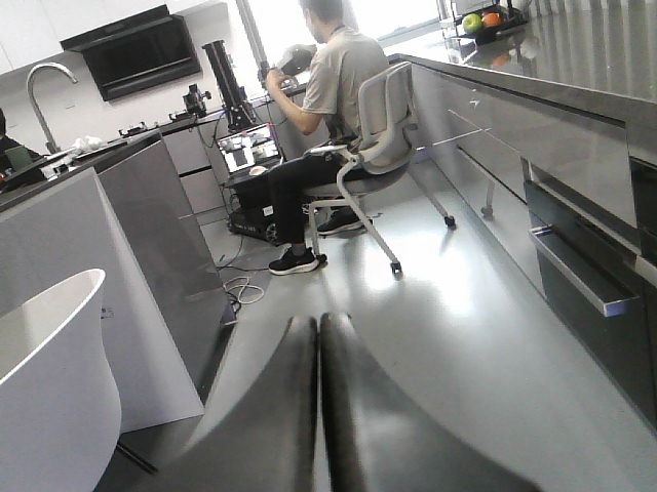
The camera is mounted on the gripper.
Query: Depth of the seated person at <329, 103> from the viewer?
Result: Somewhere near 214 cm.
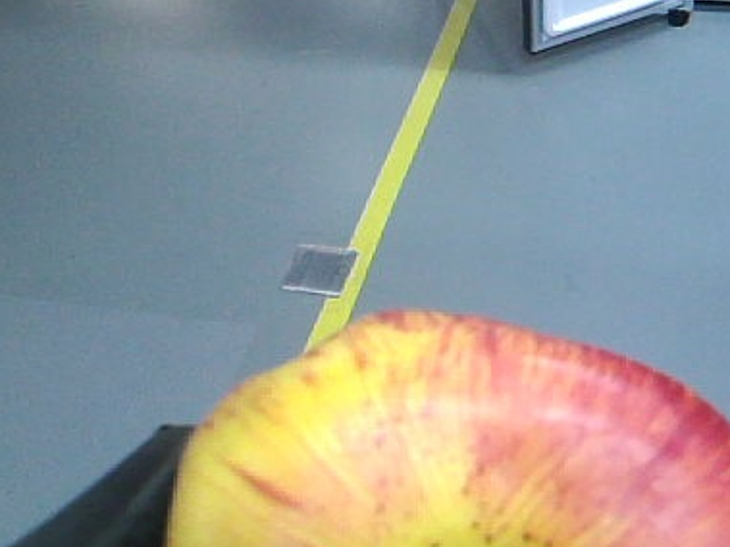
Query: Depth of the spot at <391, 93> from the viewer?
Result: Somewhere near 210 cm.
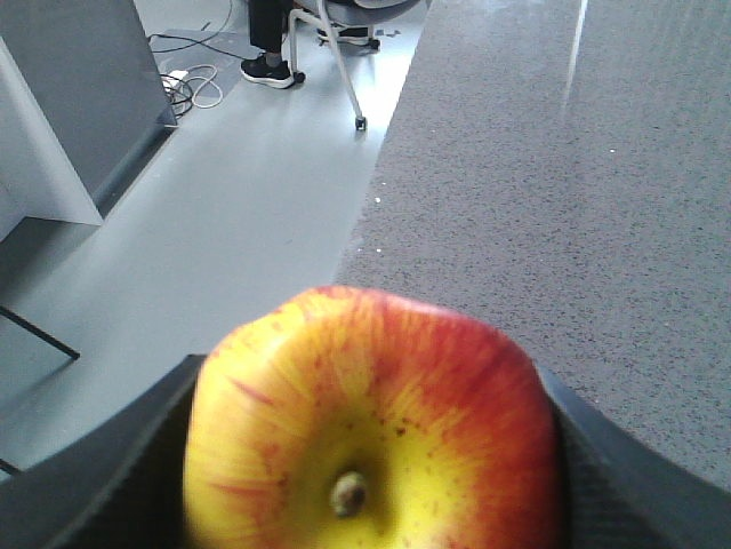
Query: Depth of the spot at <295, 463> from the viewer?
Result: Somewhere near 9 cm.
